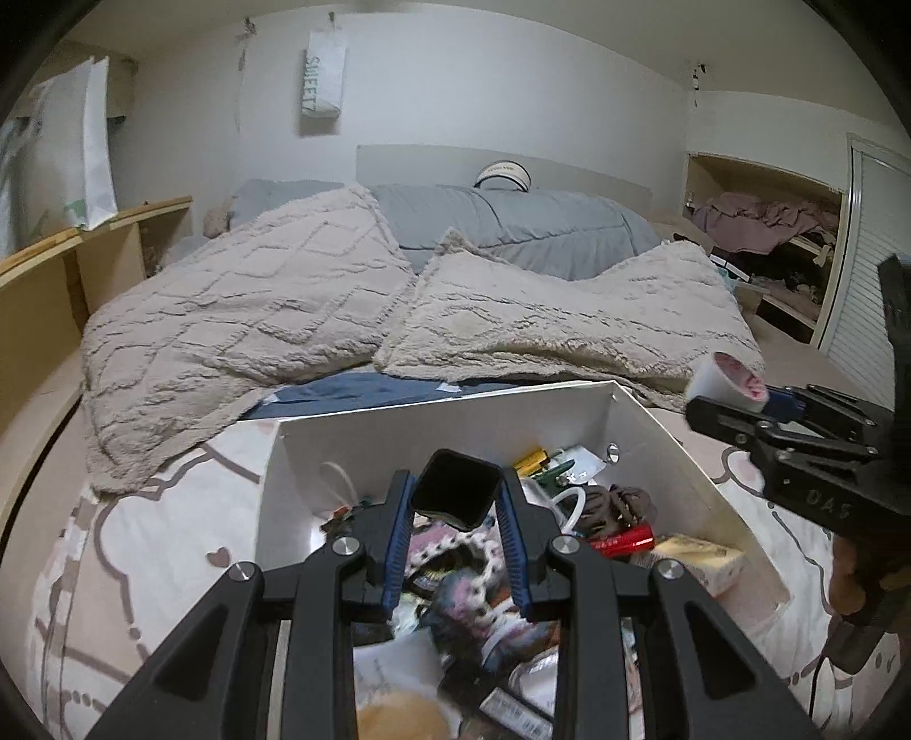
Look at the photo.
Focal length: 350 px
Between the red battery and the black square case, the one that lies farther from the camera is the red battery.
Between the brown cloth and the white box, the one that lies farther from the camera is the white box.
In the real scene, the red battery at pixel (623, 540) and the white box at pixel (444, 415) are separated by 167 millimeters, point to point.
